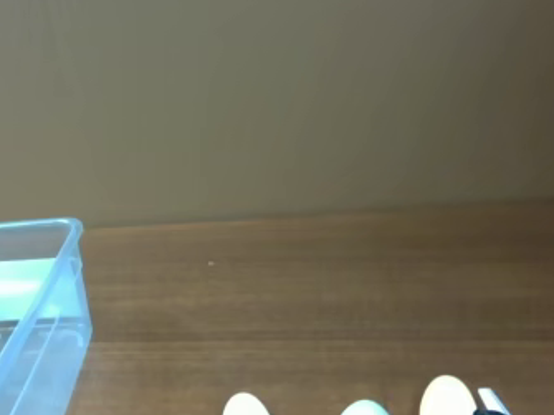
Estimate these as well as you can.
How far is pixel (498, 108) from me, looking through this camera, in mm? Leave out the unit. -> 596
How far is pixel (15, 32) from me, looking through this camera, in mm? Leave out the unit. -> 539
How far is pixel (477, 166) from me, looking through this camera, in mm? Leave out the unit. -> 622
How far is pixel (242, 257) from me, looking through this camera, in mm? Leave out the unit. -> 545
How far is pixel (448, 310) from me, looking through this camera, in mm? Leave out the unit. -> 448
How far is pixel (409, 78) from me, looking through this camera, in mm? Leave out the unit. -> 579
